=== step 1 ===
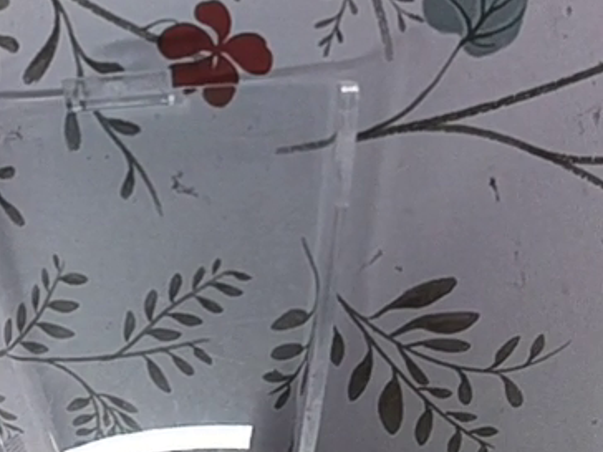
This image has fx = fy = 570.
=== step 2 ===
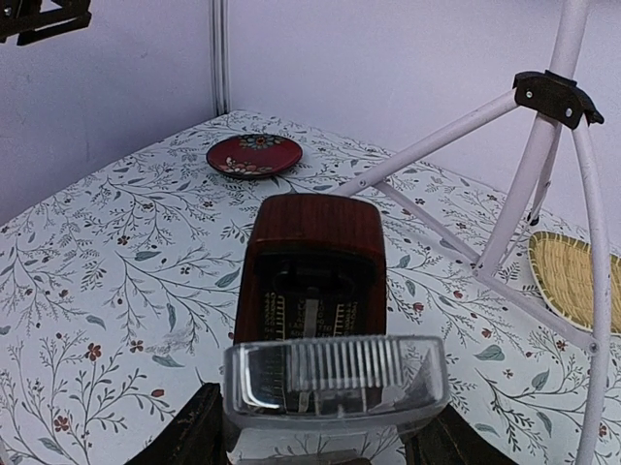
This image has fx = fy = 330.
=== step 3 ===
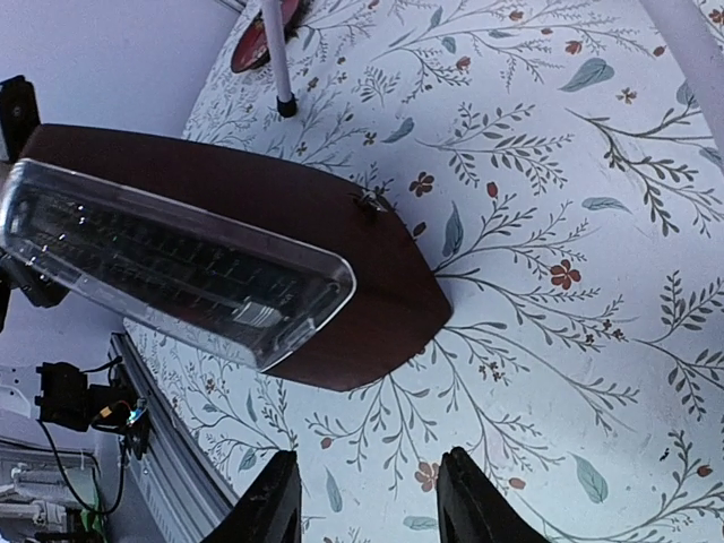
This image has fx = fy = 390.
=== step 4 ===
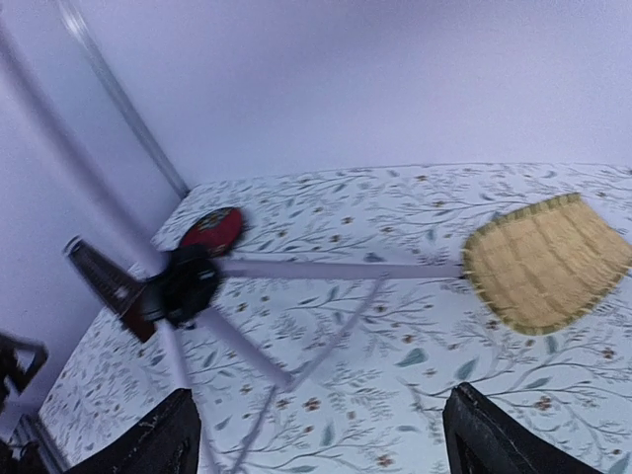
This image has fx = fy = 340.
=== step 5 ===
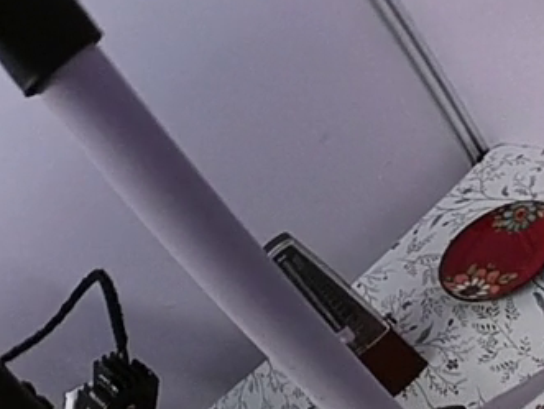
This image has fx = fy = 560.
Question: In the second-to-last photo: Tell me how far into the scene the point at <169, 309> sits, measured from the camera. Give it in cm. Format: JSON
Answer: {"estimate_cm": 18.0}

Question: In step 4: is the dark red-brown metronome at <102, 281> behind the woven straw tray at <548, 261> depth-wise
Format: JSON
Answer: {"estimate": true}

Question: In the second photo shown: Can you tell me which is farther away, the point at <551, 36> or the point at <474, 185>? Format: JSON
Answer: {"estimate": "point at <474, 185>"}

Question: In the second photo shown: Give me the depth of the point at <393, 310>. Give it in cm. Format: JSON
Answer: {"estimate_cm": 31.3}

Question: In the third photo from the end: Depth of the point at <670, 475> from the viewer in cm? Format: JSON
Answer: {"estimate_cm": 10.7}

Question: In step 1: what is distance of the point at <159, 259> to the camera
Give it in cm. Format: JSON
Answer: {"estimate_cm": 10.0}

